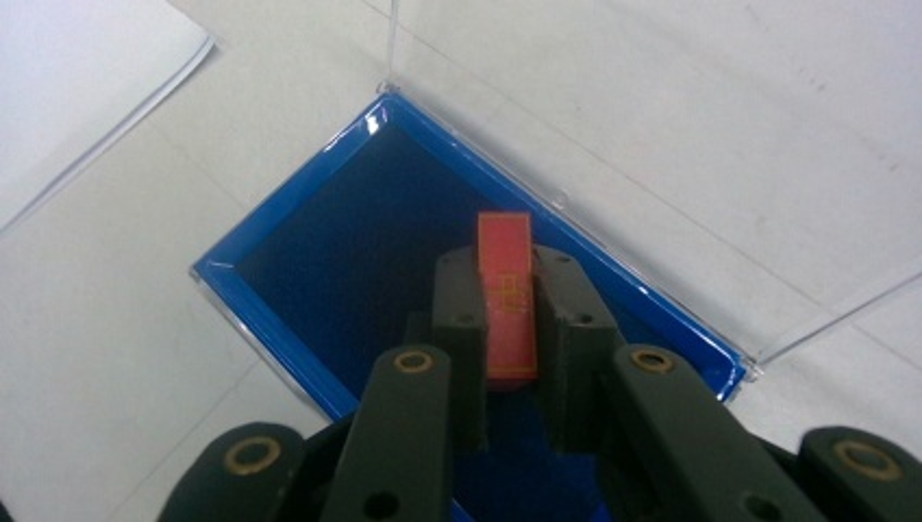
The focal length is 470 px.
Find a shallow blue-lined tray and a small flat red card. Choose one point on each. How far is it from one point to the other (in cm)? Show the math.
Shallow blue-lined tray: at (270, 294), depth ≈ 13.4 cm
Small flat red card: at (505, 286), depth ≈ 9.5 cm
Gap across the image ≈ 6.3 cm
Depth gap = 13.4 - 9.5 = 3.9 cm
Straight-line distance = √(gap across the image² + depth gap²) = √(6.3² + 3.9²) = 7.4 cm
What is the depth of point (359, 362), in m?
0.127
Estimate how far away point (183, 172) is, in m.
0.167
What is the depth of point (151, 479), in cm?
13.6
